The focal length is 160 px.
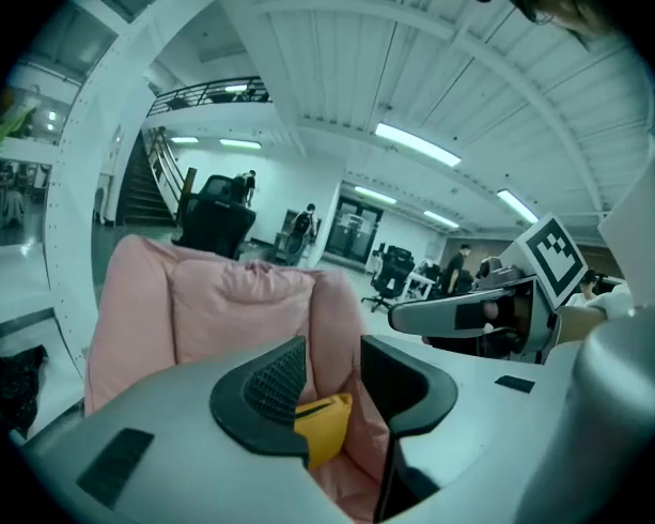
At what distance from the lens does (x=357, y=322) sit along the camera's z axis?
45.2 centimetres

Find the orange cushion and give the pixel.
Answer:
(324,426)

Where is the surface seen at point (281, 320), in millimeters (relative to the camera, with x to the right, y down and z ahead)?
(-117, 149, 393)

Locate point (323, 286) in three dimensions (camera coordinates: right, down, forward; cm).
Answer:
(-1.3, 7.6, 50.9)

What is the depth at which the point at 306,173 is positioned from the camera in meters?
3.441

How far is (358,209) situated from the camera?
423.7 cm

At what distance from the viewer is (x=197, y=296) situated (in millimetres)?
273

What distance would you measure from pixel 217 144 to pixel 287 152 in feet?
6.902

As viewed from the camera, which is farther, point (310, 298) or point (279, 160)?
point (279, 160)

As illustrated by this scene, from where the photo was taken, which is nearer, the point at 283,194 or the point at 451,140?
the point at 451,140

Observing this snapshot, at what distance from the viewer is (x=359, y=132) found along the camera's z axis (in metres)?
2.249

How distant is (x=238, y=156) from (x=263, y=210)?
1.656 meters

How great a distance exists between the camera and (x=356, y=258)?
4430 mm

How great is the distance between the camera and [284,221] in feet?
11.763

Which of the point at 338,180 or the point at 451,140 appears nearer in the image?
the point at 451,140

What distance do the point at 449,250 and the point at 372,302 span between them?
3.237 m

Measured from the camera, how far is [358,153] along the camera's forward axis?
9.747 feet

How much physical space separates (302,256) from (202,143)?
4.453m
